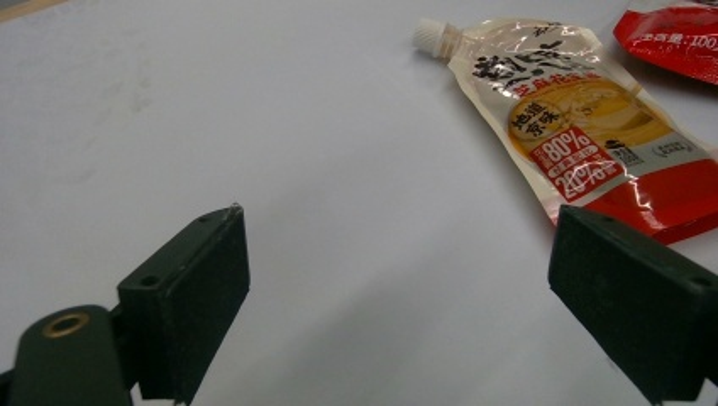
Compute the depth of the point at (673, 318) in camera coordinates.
2.5in
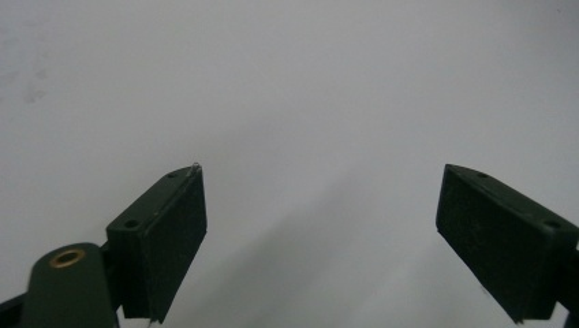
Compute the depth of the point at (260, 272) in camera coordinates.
5.2in
